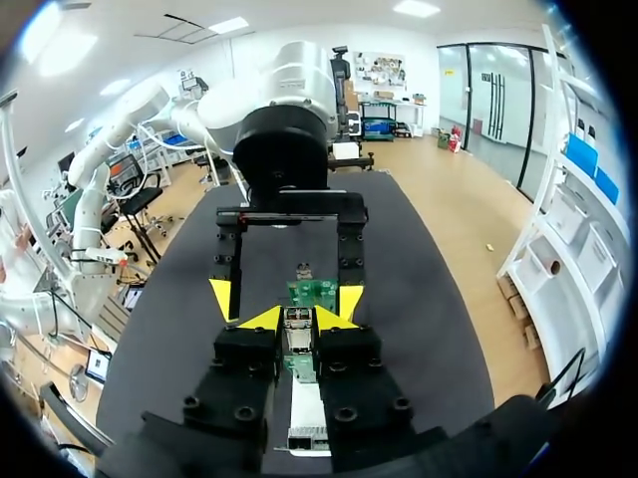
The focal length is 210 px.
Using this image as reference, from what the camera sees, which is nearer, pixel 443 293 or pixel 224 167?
pixel 443 293

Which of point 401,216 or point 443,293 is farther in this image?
point 401,216

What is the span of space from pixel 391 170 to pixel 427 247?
2.301m

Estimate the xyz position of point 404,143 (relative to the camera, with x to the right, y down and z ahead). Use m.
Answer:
(1.762, -1.583, 3.251)

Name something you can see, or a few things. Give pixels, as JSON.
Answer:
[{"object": "module", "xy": [297, 334]}]

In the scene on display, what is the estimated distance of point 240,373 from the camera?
0.063 m

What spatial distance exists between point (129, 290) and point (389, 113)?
15.001 ft

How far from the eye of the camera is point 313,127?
5.02 inches

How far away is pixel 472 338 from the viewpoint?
8.94 inches

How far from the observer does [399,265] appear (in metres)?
0.377

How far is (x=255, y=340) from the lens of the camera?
7.5 cm

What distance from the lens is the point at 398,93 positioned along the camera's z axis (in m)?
3.279

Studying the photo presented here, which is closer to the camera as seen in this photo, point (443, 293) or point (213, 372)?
point (213, 372)

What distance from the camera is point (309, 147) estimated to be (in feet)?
0.428

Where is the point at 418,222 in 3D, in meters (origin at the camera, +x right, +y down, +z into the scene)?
(0.275, -0.023, 0.465)

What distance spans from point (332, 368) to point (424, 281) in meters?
0.343

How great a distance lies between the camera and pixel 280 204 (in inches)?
7.17

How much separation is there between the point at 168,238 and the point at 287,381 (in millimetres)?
2199
